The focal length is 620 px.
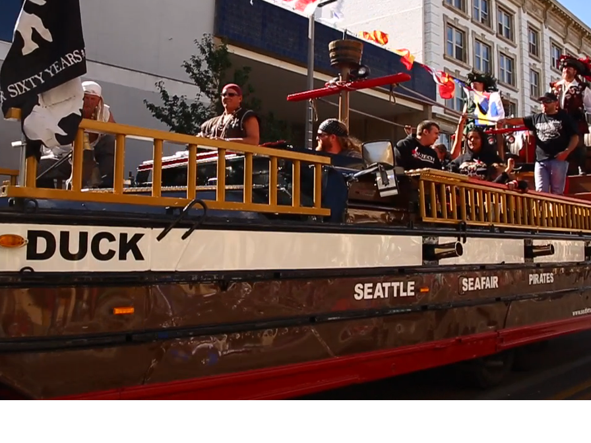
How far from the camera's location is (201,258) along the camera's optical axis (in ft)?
11.4

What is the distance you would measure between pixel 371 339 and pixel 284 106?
18.6 m

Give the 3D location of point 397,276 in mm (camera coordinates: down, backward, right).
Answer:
(400, -4459, 740)

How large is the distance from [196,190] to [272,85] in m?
16.1

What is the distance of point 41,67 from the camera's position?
10.1 ft

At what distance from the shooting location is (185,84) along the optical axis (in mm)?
15530

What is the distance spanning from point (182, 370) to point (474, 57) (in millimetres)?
28442

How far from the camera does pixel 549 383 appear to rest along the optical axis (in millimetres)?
6145

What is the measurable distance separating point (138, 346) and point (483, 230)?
333 centimetres

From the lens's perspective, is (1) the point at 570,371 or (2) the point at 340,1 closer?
(1) the point at 570,371

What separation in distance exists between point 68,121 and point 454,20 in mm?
27333

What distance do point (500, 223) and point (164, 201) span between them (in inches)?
135

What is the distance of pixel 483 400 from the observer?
18.0 ft

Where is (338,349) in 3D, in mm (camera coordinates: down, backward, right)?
(840, -4058, 285)

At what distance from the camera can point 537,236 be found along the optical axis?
602 cm

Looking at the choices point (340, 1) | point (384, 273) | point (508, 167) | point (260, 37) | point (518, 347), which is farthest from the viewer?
point (260, 37)

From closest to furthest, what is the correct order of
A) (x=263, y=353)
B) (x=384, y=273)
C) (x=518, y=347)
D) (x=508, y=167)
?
(x=263, y=353) < (x=384, y=273) < (x=518, y=347) < (x=508, y=167)

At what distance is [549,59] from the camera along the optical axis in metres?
34.6

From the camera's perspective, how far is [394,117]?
24504 mm

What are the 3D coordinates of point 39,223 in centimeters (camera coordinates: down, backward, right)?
(1, -301, -122)

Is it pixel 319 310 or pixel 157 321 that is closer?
pixel 157 321

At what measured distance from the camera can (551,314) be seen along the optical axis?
249 inches

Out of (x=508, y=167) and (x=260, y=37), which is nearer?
(x=508, y=167)
